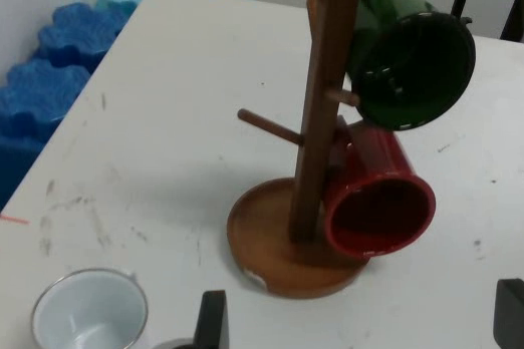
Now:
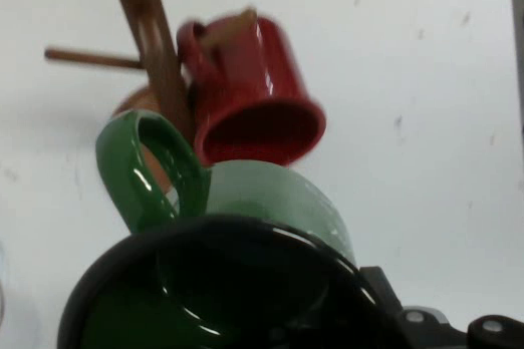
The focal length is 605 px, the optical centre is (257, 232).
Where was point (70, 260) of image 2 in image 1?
[186, 310]
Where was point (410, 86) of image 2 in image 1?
[486, 217]
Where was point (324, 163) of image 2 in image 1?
[414, 264]
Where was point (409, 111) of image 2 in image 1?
[486, 235]
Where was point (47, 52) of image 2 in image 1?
[240, 113]
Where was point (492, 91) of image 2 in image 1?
out of view
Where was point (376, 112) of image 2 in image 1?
[459, 232]
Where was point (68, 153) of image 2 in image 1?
[193, 227]
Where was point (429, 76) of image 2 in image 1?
[502, 212]
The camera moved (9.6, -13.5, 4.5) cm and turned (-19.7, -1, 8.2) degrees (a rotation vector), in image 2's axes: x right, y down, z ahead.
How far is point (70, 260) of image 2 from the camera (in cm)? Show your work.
Match in image 1: (186, 310)
Lens distortion: small
With the camera's turn undone = (186, 310) rotated by (19.7, 1, -8.2) degrees = (193, 109)
Parallax in y = 109 - 260 = -151 px
Pixels from centre = 109 - 232 = -123 px
Depth = (focal length * move down - pixels from centre * move ahead) / parallax = (605 * (-13.5) - (-123) * 4.5) / (-151) = (-8167.5 - (-553.5)) / (-151) = -7614 / (-151) = 50.4 cm
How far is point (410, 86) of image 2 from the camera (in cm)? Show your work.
Match in image 1: (486, 217)
Lens distortion: small
With the camera's turn undone = (486, 217) rotated by (19.7, 1, -8.2) degrees = (497, -40)
Parallax in y = -40 - 86 = -126 px
Pixels from centre = -40 - 232 = -272 px
Depth = (focal length * move down - pixels from centre * move ahead) / parallax = (605 * (-13.5) - (-272) * 4.5) / (-126) = (-8167.5 - (-1224)) / (-126) = -6943.5 / (-126) = 55.1 cm
